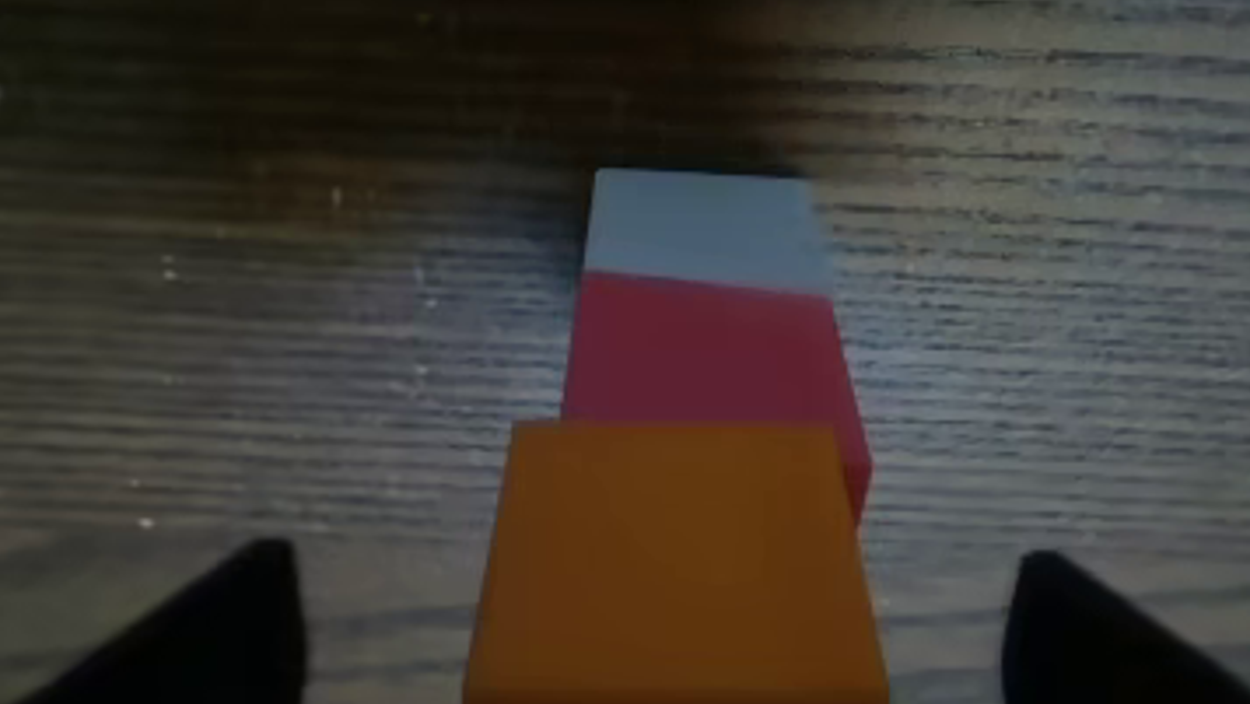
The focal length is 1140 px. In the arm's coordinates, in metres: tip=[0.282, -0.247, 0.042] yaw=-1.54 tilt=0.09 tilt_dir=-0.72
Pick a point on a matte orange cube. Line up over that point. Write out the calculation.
Matte orange cube: pixel (677, 691)
Where the gripper would land: (642, 314)
Offset right in the picture ≈ 0.002 m
Offset up in the picture ≈ 0.016 m (measured in the arm's xy plane; from this camera angle, the point appears below the landing spot)
Picture right, in the arm's axes = (cos(yaw), sin(yaw)) = (cos(-1.54), sin(-1.54)) = (0.031, -1.000)
Picture up, in the arm's axes = (-sin(yaw), cos(yaw)) = (1.000, 0.031)
Move = offset right × picture right + offset up × picture up = 0.002 × (0.031, -1.000) + 0.016 × (1.000, 0.031) = (0.016, -0.002) m
New position = tip + move = (0.282, -0.247) + (0.016, -0.002) = (0.298, -0.249) m
Distance to move = √(0.016² + (-0.002)²) = 0.016 m
Lined up already (within 0.02 m)? 0.016 < 0.02, so yes
